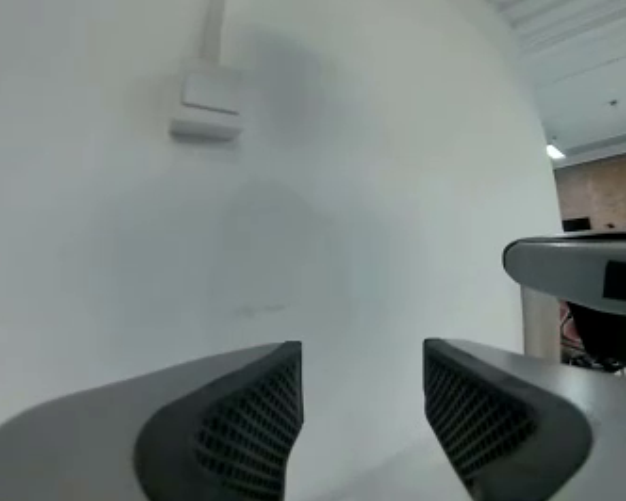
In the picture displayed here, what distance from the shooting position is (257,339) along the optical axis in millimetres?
364

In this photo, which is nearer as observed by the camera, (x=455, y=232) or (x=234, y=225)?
(x=234, y=225)

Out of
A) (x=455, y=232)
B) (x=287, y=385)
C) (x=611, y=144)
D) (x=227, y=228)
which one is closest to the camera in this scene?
(x=287, y=385)

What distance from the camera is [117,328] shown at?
0.28 metres

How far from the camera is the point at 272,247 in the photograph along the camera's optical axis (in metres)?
0.38

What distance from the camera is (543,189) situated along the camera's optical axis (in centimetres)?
119.9

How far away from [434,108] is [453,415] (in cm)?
72.2

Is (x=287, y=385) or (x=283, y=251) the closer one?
(x=287, y=385)

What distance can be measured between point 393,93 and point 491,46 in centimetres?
100.7

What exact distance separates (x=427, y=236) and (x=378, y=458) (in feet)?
1.45

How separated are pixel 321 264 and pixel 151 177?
24.8 centimetres

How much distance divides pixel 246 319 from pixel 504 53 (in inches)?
67.81

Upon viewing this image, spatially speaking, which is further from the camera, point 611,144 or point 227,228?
point 611,144

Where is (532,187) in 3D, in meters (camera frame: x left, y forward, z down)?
(-1.009, 1.057, -0.268)

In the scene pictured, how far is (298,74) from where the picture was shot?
1.312ft

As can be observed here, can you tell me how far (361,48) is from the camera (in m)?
0.48

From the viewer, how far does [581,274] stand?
0.10 m

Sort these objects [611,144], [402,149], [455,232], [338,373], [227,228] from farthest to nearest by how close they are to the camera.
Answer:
[611,144] → [455,232] → [402,149] → [338,373] → [227,228]

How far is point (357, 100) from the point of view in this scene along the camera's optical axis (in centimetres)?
46.7

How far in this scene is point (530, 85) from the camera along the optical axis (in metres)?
1.35

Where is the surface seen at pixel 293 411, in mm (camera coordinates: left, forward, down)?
(8, 95, 56)

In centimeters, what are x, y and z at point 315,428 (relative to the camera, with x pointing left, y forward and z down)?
(0.2, 40.2, 26.6)

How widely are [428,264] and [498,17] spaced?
1.82 metres
